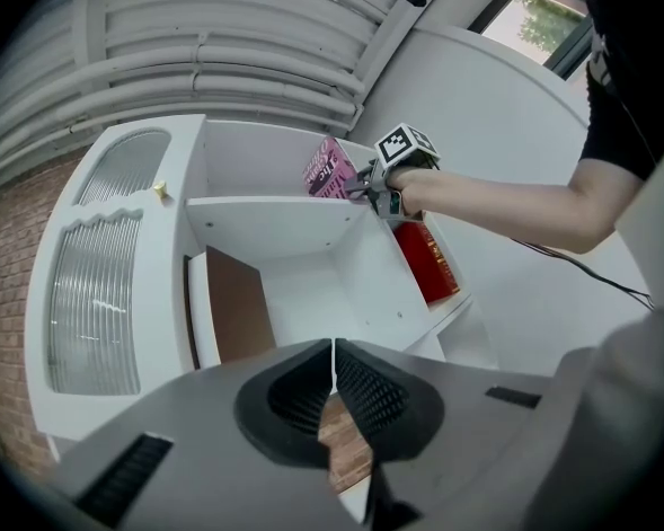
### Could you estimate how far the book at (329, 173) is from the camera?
0.436 metres

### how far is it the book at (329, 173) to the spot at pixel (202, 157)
0.348 metres

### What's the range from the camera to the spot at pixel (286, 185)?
0.617 metres

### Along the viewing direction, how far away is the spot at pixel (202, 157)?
0.327 metres

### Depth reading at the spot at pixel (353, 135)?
1.206 metres

